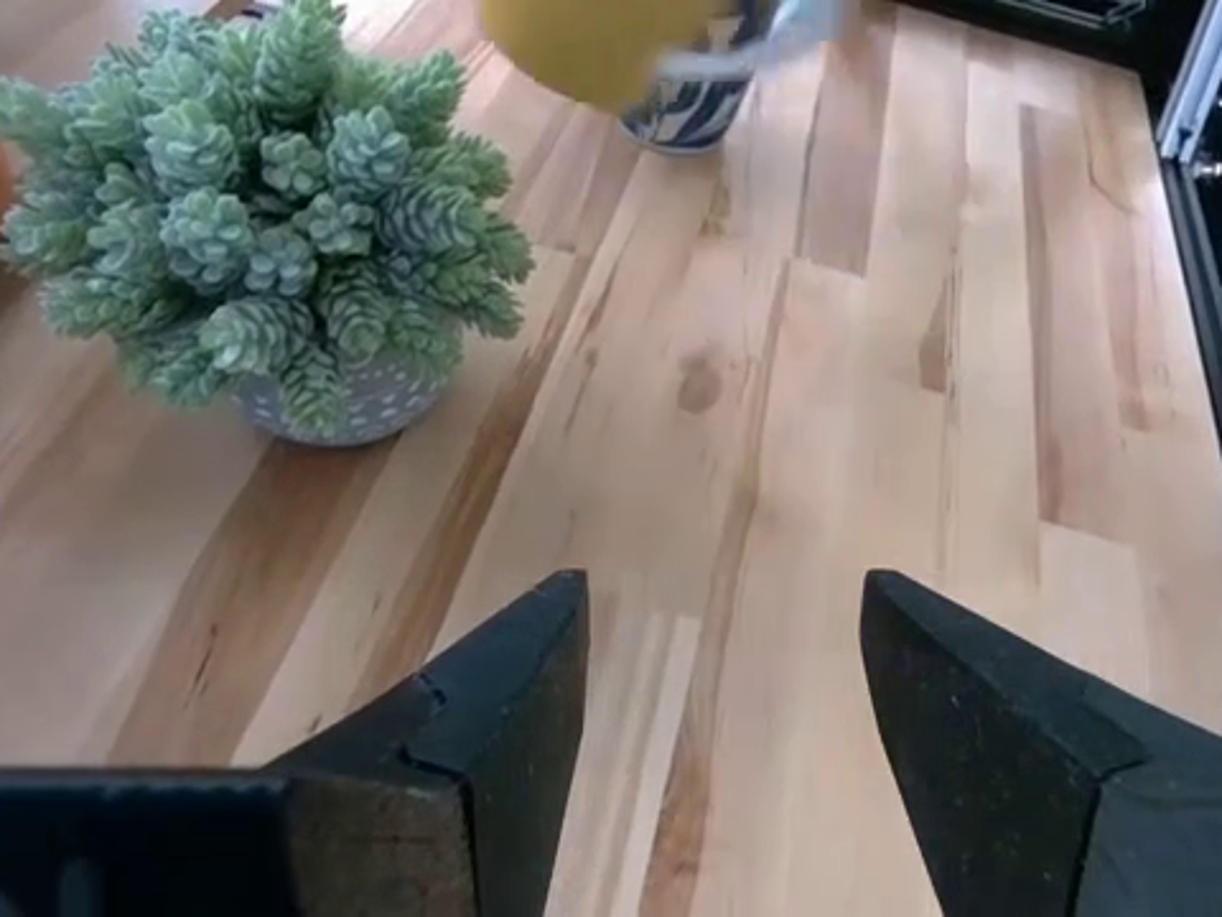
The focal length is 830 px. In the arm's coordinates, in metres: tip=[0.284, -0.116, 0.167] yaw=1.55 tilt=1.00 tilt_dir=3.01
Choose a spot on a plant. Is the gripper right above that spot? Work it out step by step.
Plant: pixel (184, 238)
Going straight down, the gripper lands at: (596, 871)
Gap right in the image ≈ -0.120 m
Gap up in the image ≈ 0.114 m
Image right, in the arm's axes = (cos(yaw), sin(yaw)) = (cos(1.55), sin(1.55)) = (0.021, 1.000)
Image up, in the arm's axes = (-sin(yaw), cos(yaw)) = (-1.000, 0.021)
Move = gap right * image right + gap up * image up = -0.120 * (0.021, 1.000) + 0.114 * (-1.000, 0.021) = (-0.117, -0.118) m
Goal = tip + move = (0.284, -0.116) + (-0.117, -0.118) = (0.167, -0.234) m
Distance to move = sqrt((-0.117)^2 + (-0.118)^2) = 0.166 m
Lined up (within 0.02 m)? 0.166 >= 0.02, so no
